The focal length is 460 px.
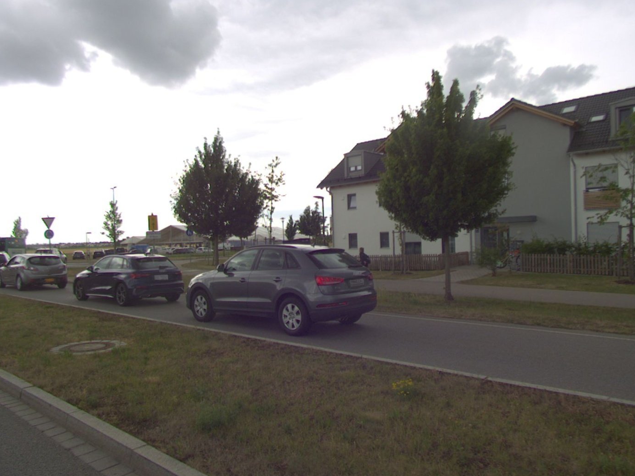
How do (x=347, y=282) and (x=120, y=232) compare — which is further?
(x=120, y=232)

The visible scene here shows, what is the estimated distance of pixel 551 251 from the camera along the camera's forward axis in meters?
22.5

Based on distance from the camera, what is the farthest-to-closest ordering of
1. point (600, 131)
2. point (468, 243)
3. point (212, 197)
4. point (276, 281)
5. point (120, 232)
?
1. point (120, 232)
2. point (468, 243)
3. point (600, 131)
4. point (212, 197)
5. point (276, 281)

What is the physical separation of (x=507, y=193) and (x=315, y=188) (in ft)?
74.4

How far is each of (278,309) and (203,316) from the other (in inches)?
91.3

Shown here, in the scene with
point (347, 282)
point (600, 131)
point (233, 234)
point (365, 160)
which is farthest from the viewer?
point (365, 160)

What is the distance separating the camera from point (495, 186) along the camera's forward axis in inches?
528

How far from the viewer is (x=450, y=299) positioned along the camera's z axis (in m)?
14.6

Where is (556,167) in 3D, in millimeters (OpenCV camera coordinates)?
(12954, -3723, 25697)

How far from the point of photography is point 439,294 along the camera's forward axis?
16810mm

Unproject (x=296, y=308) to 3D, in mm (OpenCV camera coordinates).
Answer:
(-355, 1144, 7647)

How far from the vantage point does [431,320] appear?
365 inches

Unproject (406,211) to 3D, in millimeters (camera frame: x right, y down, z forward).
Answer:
(2763, -793, 14521)

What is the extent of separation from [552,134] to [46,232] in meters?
30.4

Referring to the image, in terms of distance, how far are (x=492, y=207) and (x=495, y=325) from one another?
561cm

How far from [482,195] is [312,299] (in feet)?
26.7

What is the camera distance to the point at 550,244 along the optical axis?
2236cm

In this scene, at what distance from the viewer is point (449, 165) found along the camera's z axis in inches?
536

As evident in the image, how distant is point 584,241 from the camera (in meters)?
24.9

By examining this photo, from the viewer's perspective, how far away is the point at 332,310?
7.47 m

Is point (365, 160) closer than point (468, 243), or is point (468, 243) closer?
point (468, 243)

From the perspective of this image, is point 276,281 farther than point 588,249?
No

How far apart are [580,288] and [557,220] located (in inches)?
388
